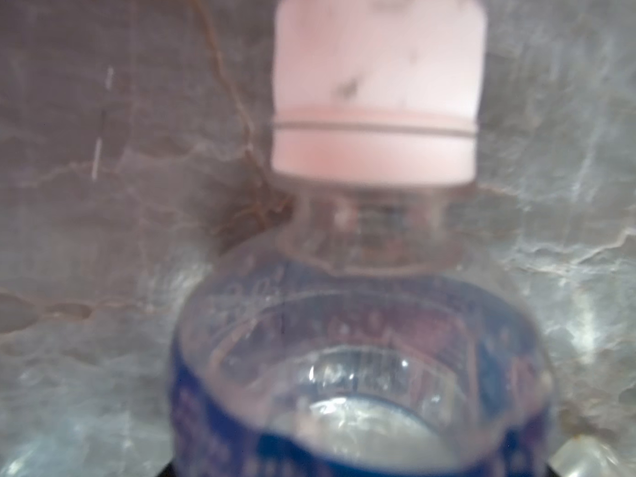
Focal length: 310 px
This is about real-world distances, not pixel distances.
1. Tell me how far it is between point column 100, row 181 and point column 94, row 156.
0.6 cm.
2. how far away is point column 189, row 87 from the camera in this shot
7.6 cm.
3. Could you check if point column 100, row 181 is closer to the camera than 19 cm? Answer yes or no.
Yes.
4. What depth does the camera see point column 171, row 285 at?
9.1 cm.
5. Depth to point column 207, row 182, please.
8.2 cm.
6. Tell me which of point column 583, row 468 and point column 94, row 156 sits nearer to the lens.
Point column 94, row 156.
